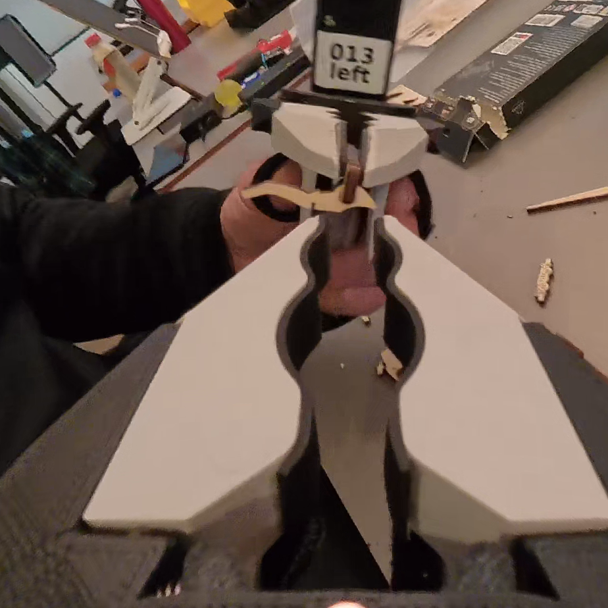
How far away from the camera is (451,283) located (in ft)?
0.34

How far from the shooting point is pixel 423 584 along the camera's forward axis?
9.25 inches

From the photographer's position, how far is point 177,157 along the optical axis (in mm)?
857

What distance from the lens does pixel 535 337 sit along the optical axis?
8.9 centimetres

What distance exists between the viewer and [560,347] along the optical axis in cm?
8.7

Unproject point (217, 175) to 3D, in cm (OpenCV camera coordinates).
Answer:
(-11.3, -17.7, 72.8)

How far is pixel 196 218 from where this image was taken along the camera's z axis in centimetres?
34.3

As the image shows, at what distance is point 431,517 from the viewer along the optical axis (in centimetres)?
7.2

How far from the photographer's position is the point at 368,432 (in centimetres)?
30.5

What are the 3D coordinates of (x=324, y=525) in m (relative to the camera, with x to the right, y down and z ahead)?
(0.013, 0.117, 0.289)

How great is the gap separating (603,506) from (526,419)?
0.01 meters

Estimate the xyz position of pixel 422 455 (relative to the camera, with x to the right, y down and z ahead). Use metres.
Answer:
(0.016, 0.020, 0.071)

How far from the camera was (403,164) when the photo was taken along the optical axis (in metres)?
0.18
